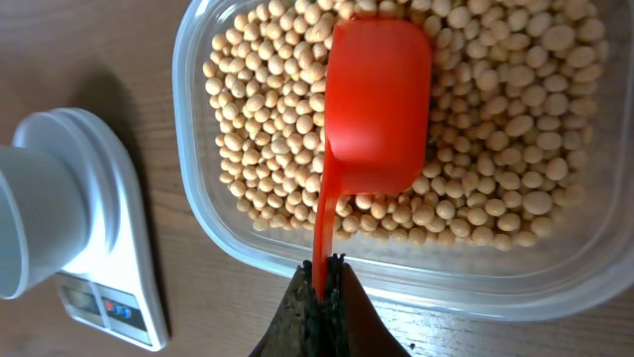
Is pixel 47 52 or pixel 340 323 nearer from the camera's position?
pixel 340 323

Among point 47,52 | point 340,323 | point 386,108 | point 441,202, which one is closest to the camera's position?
point 340,323

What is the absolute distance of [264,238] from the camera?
0.454 ft

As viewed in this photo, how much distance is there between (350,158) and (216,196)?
0.236 ft

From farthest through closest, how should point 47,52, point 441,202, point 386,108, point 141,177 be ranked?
point 47,52 > point 141,177 > point 441,202 > point 386,108

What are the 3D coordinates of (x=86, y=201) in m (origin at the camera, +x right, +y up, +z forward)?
(-0.177, -0.020, 0.249)

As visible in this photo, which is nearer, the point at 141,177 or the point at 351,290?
the point at 351,290

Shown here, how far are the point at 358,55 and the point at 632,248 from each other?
0.282 feet

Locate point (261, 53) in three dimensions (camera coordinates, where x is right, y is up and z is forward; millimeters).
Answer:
(-21, 50, 129)

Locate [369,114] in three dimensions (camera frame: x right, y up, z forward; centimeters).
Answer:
(1.7, 1.9, 9.6)

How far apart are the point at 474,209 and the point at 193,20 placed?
12.8cm

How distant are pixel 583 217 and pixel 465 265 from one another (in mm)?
38

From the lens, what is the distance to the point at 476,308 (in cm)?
9.9

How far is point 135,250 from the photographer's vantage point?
10.36 inches

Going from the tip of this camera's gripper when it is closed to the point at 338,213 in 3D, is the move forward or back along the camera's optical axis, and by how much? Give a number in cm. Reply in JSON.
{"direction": "forward", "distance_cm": 3.7}

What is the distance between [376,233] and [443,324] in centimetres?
8.9

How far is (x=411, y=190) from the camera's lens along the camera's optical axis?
0.12 m

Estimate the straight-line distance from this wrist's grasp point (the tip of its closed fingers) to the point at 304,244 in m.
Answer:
0.04

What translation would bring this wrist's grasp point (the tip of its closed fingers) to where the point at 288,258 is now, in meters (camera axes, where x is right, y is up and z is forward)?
(-0.010, 0.002, 0.034)

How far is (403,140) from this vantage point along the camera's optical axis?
0.321ft

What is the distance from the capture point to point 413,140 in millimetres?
99

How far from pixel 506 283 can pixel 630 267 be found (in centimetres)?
2.9

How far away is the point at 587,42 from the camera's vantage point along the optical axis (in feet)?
0.29

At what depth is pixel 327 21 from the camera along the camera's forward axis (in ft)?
0.38

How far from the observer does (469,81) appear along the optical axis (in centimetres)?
10.7

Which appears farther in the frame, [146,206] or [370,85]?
[146,206]

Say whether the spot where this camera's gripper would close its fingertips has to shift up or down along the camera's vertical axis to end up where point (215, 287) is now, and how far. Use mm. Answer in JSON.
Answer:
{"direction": "down", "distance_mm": 53}
